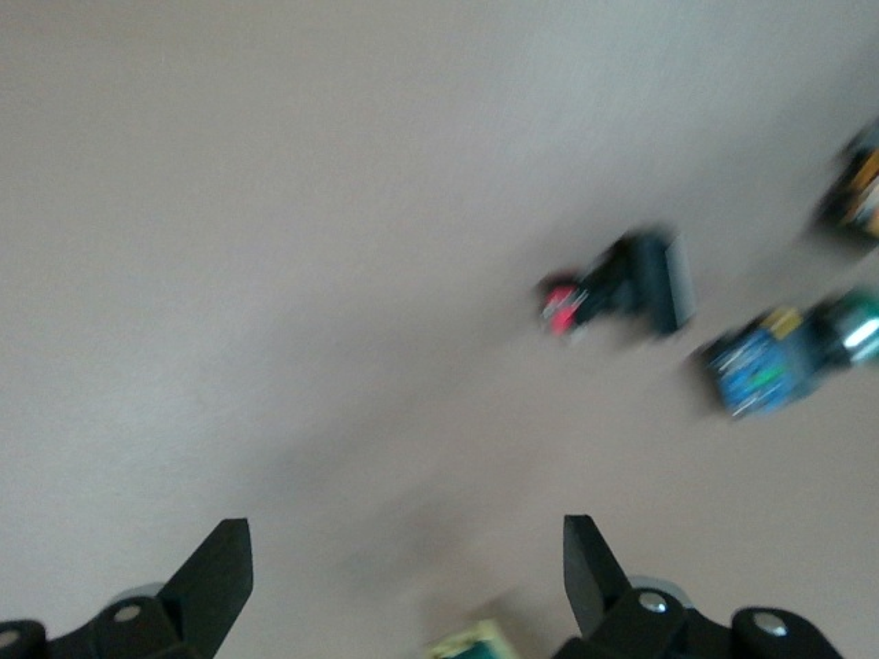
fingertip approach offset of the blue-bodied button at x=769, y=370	9cm
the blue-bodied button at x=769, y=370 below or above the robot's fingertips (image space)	above
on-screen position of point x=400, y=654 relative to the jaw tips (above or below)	below
